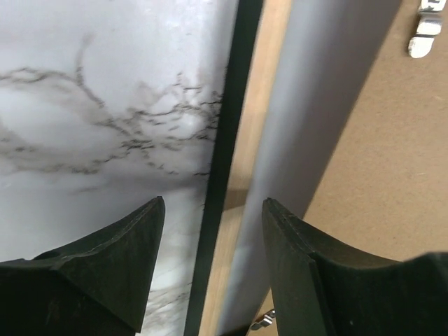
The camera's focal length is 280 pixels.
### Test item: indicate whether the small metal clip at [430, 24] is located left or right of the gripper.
right

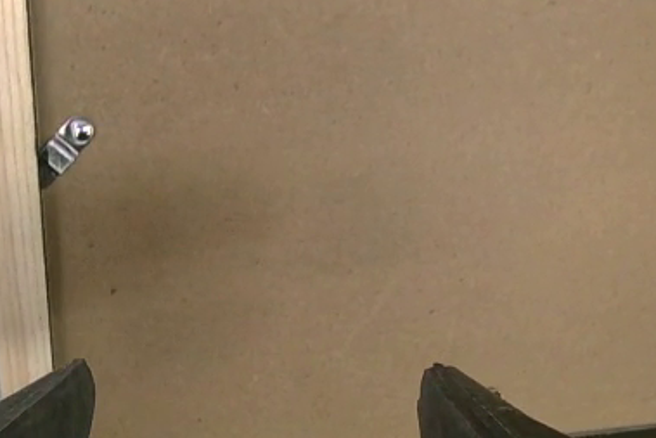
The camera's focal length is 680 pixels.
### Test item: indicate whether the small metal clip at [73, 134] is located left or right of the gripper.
left

